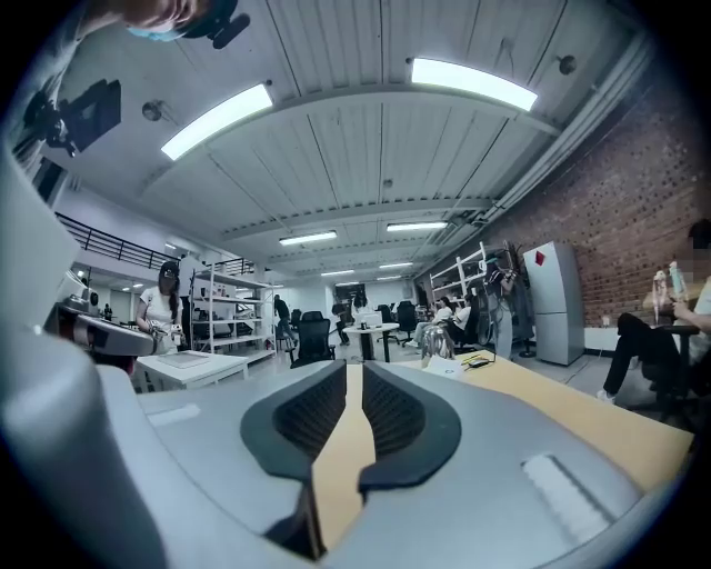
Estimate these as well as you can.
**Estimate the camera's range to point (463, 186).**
~2.27 m

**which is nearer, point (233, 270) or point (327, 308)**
Point (327, 308)

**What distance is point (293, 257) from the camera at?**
~4.51 m

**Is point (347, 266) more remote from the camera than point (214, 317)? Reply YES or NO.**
YES

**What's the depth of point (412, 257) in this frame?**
~4.81 m

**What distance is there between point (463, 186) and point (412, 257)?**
~2.69 m

